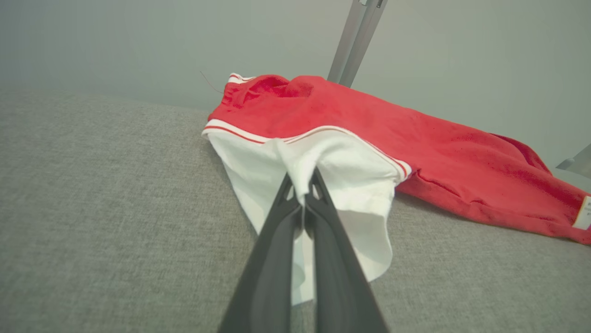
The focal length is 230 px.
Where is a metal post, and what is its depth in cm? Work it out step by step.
Position in the image: (355, 39)
Edges: (341, 34), (369, 44)
Size in pixels = √((369 - 341)² + (44 - 34)²) = 30 px
Physical size ≈ 6.4 cm
Depth = focal length × physical size / size in pixels = 230 × 6.4 / 30 = 49.1 cm
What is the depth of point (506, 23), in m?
0.45
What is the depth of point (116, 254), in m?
0.11
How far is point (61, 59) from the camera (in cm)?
42.2
